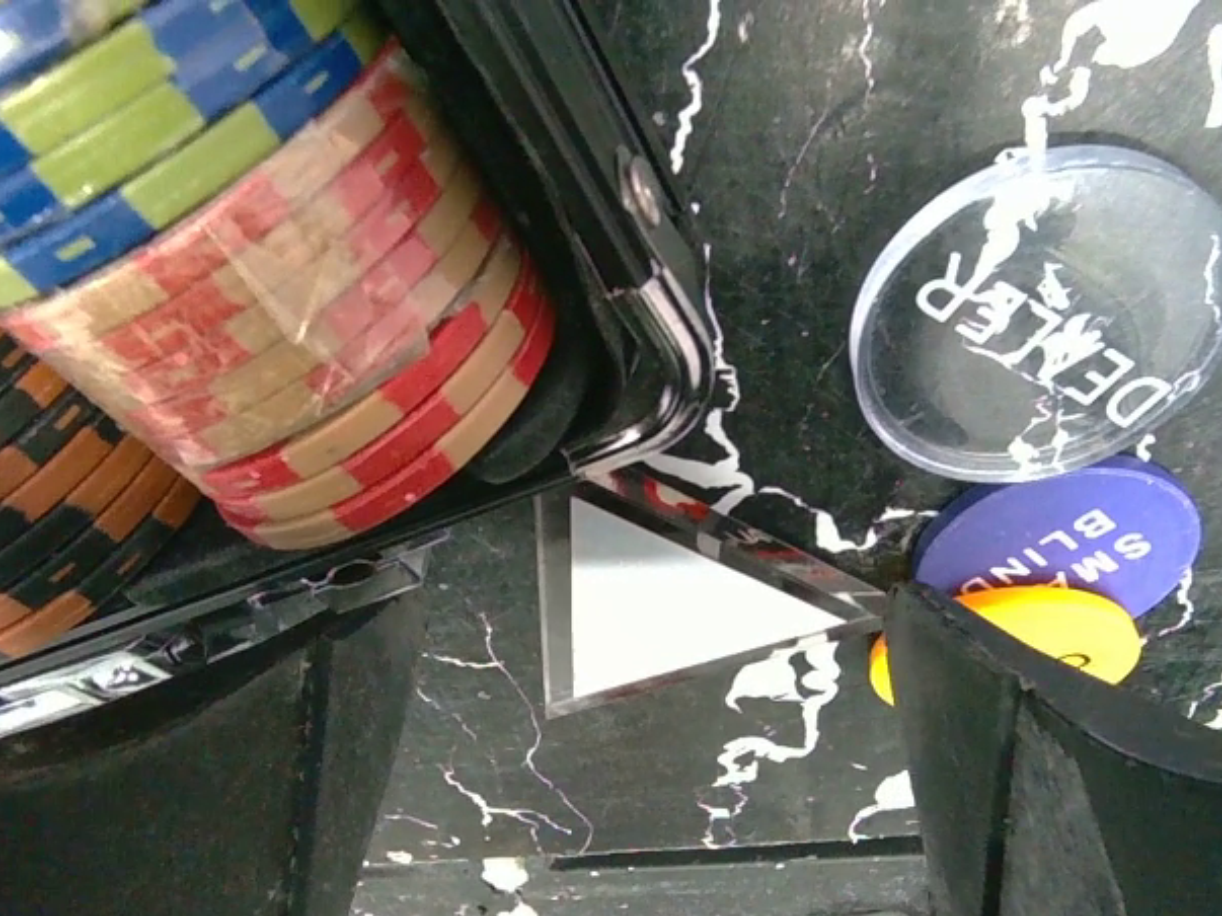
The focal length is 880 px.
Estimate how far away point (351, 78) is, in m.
0.064
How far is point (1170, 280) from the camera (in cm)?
11.2
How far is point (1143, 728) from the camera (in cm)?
8.1
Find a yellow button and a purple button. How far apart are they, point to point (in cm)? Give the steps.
Yellow button: at (1066, 623), depth ≈ 15.4 cm
Purple button: at (1089, 527), depth ≈ 14.4 cm
Difference in the image plane ≈ 1.7 cm
Depth difference = 15.4 − 14.4 = 1.0 cm
Distance = √(difference in the image plane² + depth difference²) = √(1.7² + 1.0²) = 2.0 cm
